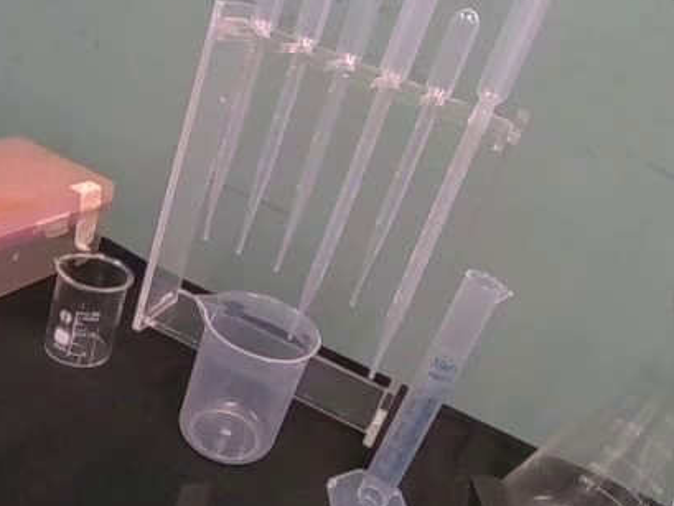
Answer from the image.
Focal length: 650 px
### Any idea how far the surface at (x=358, y=454) is from the surface at (x=521, y=178) in meters? Leave out the unit.
0.346

### How far does the surface at (x=559, y=35) lie from the point of view of this shot in meters? Leave out the unit.
0.559

### By what amount is the surface at (x=617, y=159) deeper than the surface at (x=358, y=454) in meters? Leave out the unit.
0.226

### From this vantage point, how far off is the surface at (x=521, y=178) in meters? Leave out the unit.
0.601

### When you look at this photo, can you tell me which of the two, the surface at (x=651, y=318) or the surface at (x=135, y=183), is positioned farther away from the camera that took it?
surface at (x=135, y=183)

### what depth is the surface at (x=510, y=360) at
In meters, please. Leave out the unit.
0.653

### Estimate the distance that separates the surface at (x=651, y=318) and the surface at (x=617, y=159). In meters, please. Leave out the unit.
0.151

